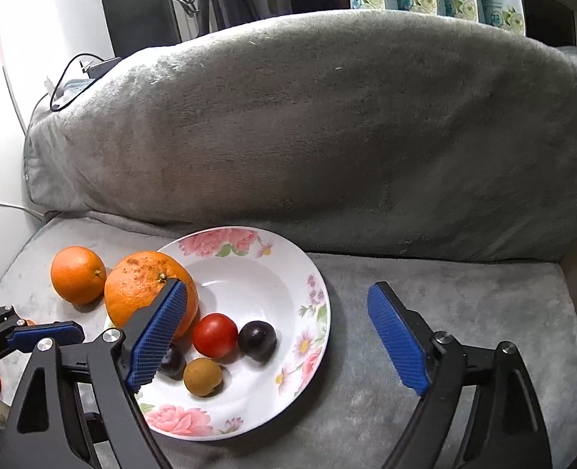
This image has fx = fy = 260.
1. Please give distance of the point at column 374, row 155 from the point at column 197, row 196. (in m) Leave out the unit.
0.150
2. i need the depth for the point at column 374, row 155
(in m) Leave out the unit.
0.159
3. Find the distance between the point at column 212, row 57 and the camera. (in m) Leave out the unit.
0.136
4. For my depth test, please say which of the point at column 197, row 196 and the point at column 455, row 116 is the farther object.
point at column 197, row 196
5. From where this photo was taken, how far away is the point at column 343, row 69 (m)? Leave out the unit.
0.126
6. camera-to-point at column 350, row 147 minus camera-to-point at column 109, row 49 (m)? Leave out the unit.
-0.251
